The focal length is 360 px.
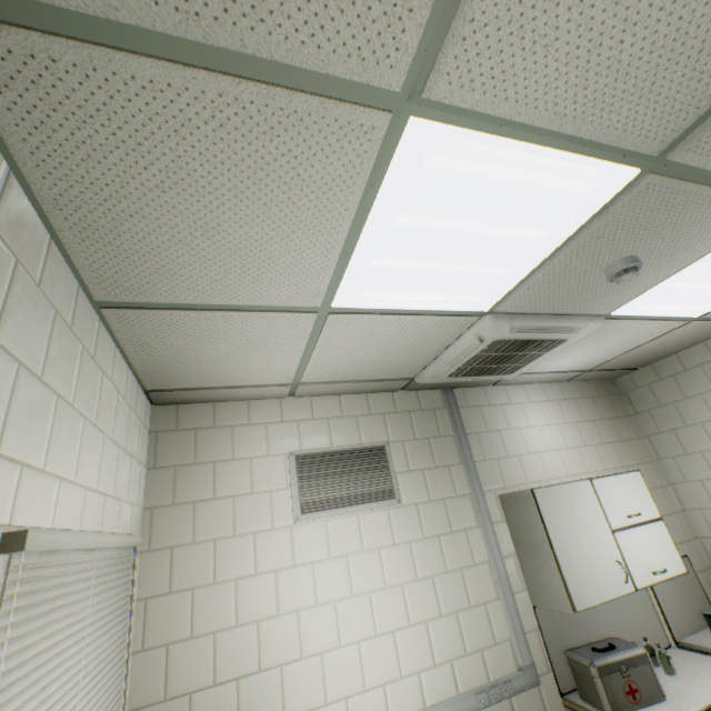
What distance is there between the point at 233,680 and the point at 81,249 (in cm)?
240

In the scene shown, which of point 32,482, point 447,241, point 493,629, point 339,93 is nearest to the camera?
point 339,93

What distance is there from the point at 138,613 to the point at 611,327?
3.66 meters

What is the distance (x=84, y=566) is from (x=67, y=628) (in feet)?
0.62

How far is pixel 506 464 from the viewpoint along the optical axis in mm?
3223

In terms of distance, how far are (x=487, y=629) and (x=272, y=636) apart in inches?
60.2

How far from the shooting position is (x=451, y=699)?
2.29 metres

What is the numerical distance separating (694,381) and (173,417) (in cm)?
471

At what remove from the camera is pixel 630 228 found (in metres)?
1.61

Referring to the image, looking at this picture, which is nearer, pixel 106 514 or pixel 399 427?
pixel 106 514

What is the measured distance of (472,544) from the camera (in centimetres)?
281

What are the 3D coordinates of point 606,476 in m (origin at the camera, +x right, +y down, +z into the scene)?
(2.10, 1.01, 2.97)

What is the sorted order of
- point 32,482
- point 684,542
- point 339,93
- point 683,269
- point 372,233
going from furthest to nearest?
point 684,542 → point 683,269 → point 372,233 → point 32,482 → point 339,93

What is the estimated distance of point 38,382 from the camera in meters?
1.06

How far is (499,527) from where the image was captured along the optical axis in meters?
2.94

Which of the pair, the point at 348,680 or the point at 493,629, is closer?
the point at 348,680

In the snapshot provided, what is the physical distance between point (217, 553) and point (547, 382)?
3463 mm

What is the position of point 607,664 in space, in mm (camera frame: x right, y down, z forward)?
(1634, 2009, 2309)

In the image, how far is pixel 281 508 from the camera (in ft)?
8.29

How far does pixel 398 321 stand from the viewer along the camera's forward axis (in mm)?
2037

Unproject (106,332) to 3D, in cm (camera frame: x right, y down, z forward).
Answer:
(-116, -11, 166)

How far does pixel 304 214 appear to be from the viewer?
1231 millimetres

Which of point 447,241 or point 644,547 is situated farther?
point 644,547
